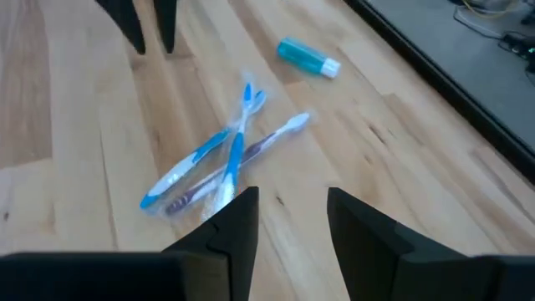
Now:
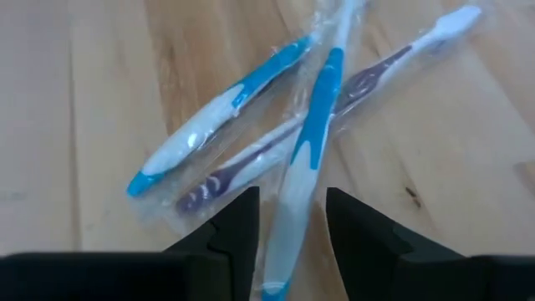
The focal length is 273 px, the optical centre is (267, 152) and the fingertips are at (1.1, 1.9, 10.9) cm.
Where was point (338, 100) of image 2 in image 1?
[242, 157]
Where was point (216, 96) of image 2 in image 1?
[183, 158]
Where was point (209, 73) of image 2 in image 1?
[179, 147]
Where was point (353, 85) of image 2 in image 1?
[250, 150]
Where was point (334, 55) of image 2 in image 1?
[238, 138]
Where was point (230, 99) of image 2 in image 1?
[191, 159]
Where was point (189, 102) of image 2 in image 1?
[169, 161]
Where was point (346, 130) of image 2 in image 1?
[247, 170]
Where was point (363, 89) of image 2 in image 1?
[254, 151]
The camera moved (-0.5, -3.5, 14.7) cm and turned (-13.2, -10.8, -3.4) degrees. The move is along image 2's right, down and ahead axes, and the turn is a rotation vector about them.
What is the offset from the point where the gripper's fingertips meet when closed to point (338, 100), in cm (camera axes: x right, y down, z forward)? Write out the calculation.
Match in image 1: (242, 157)
Lens distortion: small
Without the rotation = (242, 157) rotated by (13.2, 10.8, 3.4) degrees = (295, 93)
Parallax in x = 295 - 338 = -43 px
Pixels from centre = 295 - 267 = 28 px
Depth = (focal length * move right - pixels from centre * move ahead) / parallax = (273 * (-0.5) - 28 * 14.7) / (-43) = (-136.5 - 411.6) / (-43) = -548.1 / (-43) = 12.7 cm
Right of the camera = (x - centre x) * depth / focal length = (338 - 267) * 12.7 / 273 = 3.3 cm
Down from the camera = (y - centre y) * depth / focal length = (100 - 152) * 12.7 / 273 = -2.4 cm
Offset = (right, down, depth) - fingertips = (3.3, -2.4, 12.7) - (1.1, 1.9, 10.9) = (2.2, -4.3, 1.8) cm
If I closed now, would that point be between the fingertips? no
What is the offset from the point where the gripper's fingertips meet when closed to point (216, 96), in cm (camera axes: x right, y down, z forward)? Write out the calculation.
Match in image 1: (183, 158)
Lens distortion: small
Without the rotation = (183, 158) rotated by (13.2, 10.8, 3.4) degrees = (237, 92)
Parallax in x = 237 - 216 = 21 px
Pixels from centre = 237 - 267 = -30 px
Depth = (focal length * move right - pixels from centre * move ahead) / parallax = (273 * (-0.5) - (-30) * 14.7) / 21 = (-136.5 - (-441)) / 21 = 304.5 / 21 = 14.5 cm
Right of the camera = (x - centre x) * depth / focal length = (216 - 267) * 14.5 / 273 = -2.7 cm
Down from the camera = (y - centre y) * depth / focal length = (96 - 152) * 14.5 / 273 = -3.0 cm
Offset = (right, down, depth) - fingertips = (-2.7, -3.0, 14.5) - (1.1, 1.9, 10.9) = (-3.8, -4.9, 3.6) cm
If I closed now, would that point be between the fingertips? no
